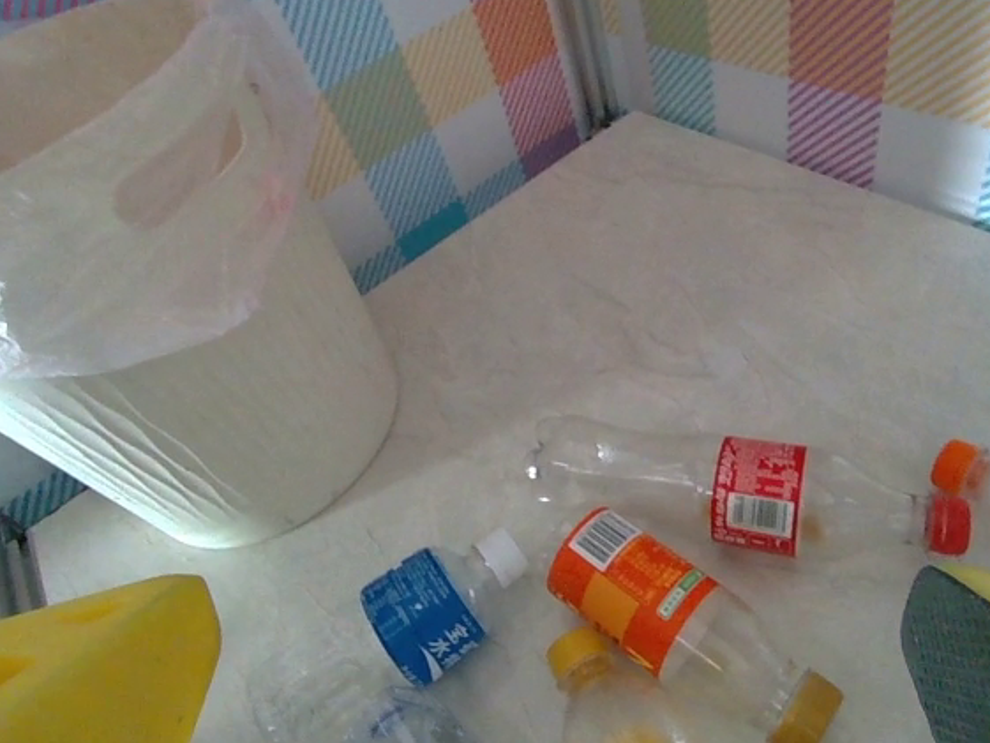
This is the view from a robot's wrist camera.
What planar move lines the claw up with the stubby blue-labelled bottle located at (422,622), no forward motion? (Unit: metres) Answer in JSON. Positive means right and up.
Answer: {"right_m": -0.069, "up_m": -0.219}
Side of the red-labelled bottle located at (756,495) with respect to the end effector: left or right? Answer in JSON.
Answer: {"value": "right"}
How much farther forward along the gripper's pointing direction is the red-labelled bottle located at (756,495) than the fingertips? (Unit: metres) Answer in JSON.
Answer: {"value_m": 0.227}
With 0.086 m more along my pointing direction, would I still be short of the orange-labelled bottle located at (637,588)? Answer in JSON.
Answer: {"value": true}
